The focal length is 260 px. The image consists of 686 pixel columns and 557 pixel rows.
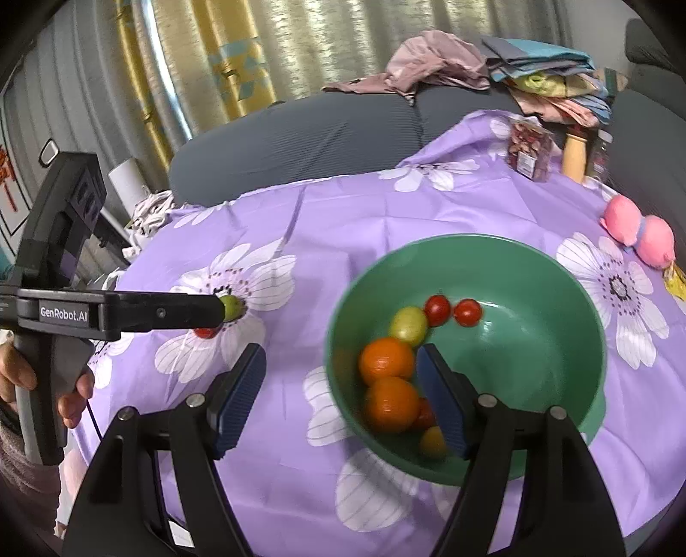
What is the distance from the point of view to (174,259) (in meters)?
0.48

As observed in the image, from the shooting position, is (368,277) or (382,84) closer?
(368,277)

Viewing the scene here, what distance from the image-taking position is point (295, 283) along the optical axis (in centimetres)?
31.4

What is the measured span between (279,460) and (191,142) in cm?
90.1

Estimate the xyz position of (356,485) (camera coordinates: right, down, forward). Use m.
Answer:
(0.008, 0.135, 0.135)

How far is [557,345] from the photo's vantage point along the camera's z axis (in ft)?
0.56

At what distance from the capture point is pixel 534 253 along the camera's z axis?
18.7 cm

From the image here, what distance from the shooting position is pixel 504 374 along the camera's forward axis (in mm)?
192

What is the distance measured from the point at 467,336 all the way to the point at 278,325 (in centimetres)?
20.1

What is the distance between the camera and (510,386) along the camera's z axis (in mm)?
182

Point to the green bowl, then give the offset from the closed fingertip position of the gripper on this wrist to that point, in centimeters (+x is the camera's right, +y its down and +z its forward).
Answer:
[558, 274], offset (17.9, -4.1, 3.9)

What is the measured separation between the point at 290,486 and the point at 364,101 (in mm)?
718

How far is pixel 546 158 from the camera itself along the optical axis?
0.40 m

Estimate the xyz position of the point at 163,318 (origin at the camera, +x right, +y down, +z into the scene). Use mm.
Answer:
(-90, 19, 107)

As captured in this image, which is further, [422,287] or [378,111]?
[378,111]

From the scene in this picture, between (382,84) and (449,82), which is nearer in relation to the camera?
(449,82)

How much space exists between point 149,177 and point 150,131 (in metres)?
0.26

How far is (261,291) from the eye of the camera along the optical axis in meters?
0.33
